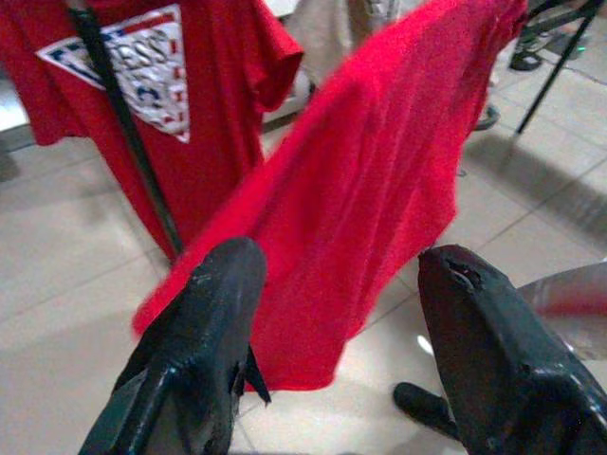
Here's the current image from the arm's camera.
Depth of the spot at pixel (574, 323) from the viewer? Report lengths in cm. 43.4 cm
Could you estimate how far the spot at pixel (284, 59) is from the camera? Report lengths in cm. 49.4 cm
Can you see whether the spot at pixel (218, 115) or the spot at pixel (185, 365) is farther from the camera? the spot at pixel (218, 115)
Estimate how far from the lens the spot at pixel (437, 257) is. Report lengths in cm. 8.9 cm
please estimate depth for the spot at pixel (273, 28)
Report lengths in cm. 47.0 cm
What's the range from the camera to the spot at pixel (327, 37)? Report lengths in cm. 90.7 cm
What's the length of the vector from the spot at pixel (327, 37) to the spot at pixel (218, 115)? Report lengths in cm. 45.9 cm
